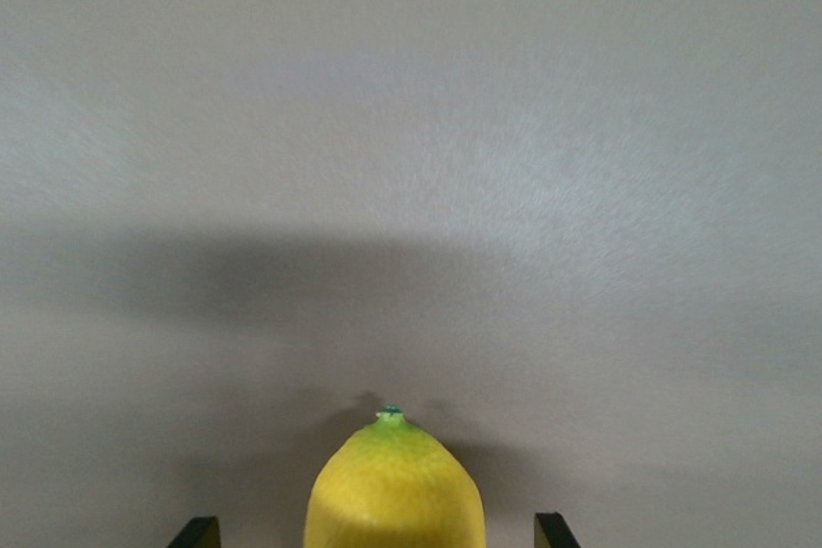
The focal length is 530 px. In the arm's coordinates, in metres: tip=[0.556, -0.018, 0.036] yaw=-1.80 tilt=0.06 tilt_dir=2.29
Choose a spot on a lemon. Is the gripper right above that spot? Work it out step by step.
Lemon: pixel (393, 534)
Spot straight below the gripper: (378, 521)
Offset right in the image ≈ 0.005 m
Offset up in the image ≈ 0.007 m (measured in the arm's xy plane; from this camera angle, the point appears below the landing spot)
Image right, in the arm's axes = (cos(yaw), sin(yaw)) = (cos(-1.80), sin(-1.80)) = (-0.227, -0.974)
Image up, in the arm's axes = (-sin(yaw), cos(yaw)) = (0.974, -0.227)
Move = offset right × image right + offset up × image up = 0.005 × (-0.227, -0.974) + 0.007 × (0.974, -0.227) = (0.006, -0.006) m
Goal = tip + move = (0.556, -0.018) + (0.006, -0.006) = (0.562, -0.024) m
Length of the move = √(0.006² + (-0.006)²) = 0.008 m
Lined up (within 0.02 m)? 0.008 < 0.02, so yes
